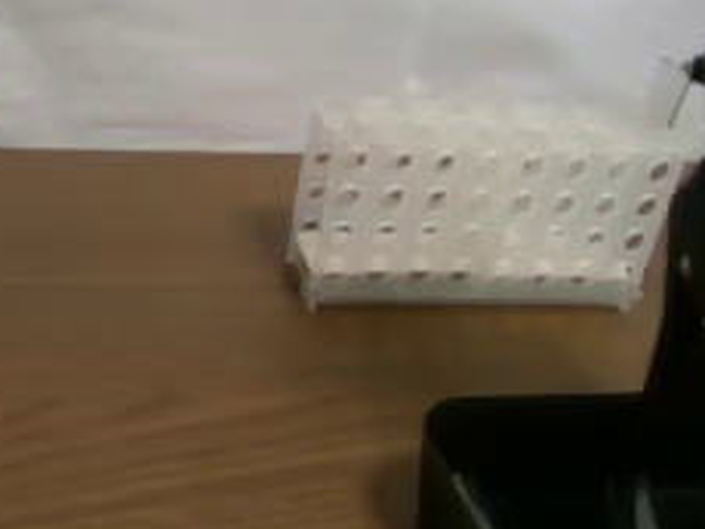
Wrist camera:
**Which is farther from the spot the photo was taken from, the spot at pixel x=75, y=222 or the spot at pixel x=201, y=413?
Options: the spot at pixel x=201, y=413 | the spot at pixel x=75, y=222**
the spot at pixel x=75, y=222

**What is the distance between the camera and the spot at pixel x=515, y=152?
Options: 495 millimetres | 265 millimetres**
495 millimetres

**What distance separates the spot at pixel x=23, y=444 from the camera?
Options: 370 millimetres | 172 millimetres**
370 millimetres

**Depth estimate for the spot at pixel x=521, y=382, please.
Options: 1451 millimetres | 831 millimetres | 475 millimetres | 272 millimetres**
475 millimetres

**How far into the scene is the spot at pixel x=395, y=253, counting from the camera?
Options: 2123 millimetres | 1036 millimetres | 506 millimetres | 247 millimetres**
506 millimetres

